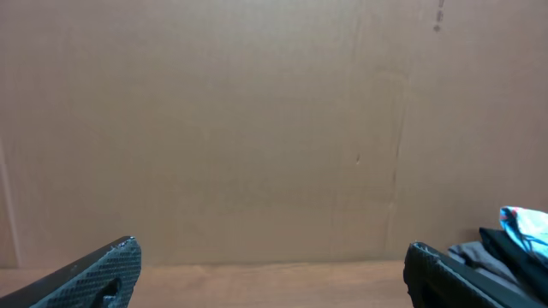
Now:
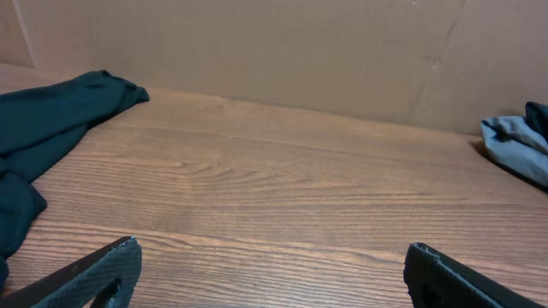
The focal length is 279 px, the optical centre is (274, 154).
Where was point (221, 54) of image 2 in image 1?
[199, 227]
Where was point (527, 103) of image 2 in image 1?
[480, 229]
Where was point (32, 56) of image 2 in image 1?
[19, 257]
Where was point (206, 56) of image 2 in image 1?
[186, 231]
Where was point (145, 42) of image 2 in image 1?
[129, 228]
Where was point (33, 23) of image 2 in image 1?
[26, 228]
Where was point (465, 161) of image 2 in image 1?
hidden
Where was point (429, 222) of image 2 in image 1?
out of view
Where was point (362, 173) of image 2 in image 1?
out of view
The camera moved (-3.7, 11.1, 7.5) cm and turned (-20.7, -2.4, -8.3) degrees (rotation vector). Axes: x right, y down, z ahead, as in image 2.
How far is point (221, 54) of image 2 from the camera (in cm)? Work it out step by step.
In image 1: (199, 227)
Lens distortion: small
Corrected for the turn = (199, 227) rotated by (20.7, 2.4, 8.3) degrees = (211, 114)
Disparity in y = 114 - 54 = 60 px
Pixels from centre = 114 - 154 = -40 px
Depth = (focal length * move down - pixels from centre * move ahead) / disparity = (279 * 11.1 - (-40) * 7.5) / 60 = (3096.9 - (-300)) / 60 = 3396.9 / 60 = 56.6 cm
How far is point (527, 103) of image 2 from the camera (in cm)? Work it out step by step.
In image 1: (480, 229)
Lens distortion: small
Corrected for the turn = (480, 229) rotated by (20.7, 2.4, 8.3) degrees = (482, 157)
Disparity in y = 157 - 103 = 54 px
Pixels from centre = 157 - 154 = 3 px
Depth = (focal length * move down - pixels from centre * move ahead) / disparity = (279 * 11.1 - 3 * 7.5) / 54 = (3096.9 - 22.5) / 54 = 3074.4 / 54 = 56.9 cm
